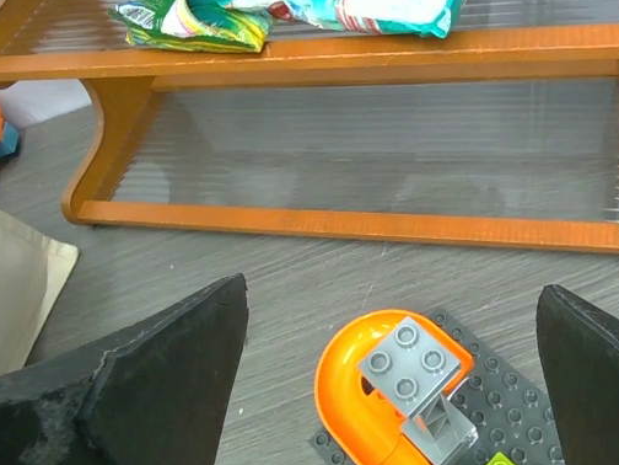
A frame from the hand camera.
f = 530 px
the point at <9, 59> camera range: 43 centimeters.
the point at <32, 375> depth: 9 centimeters.
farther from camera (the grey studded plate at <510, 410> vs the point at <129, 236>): The point at <129, 236>.
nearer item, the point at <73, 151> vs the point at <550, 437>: The point at <550, 437>.
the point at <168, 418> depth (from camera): 11 centimeters.
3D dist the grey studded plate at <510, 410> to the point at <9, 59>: 44 centimeters.
